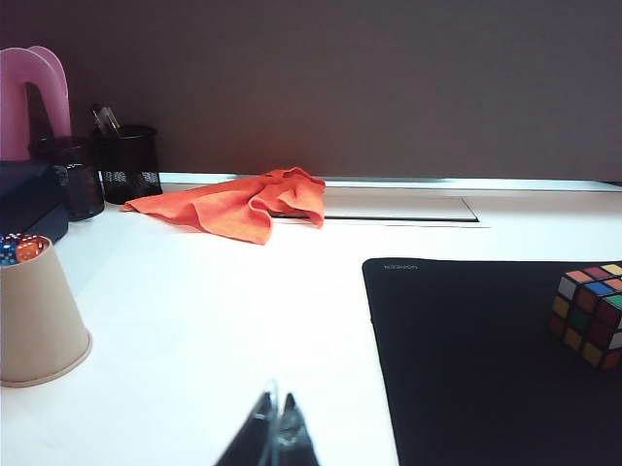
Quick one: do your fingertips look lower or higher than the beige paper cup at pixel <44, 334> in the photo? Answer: The fingertips are lower in the photo.
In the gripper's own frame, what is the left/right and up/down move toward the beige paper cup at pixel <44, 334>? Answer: To center the beige paper cup at pixel <44, 334> on the tool axis, the gripper moves 19.5 cm left and 14.3 cm down.
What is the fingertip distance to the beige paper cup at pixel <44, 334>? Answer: The beige paper cup at pixel <44, 334> is 30.3 cm away.
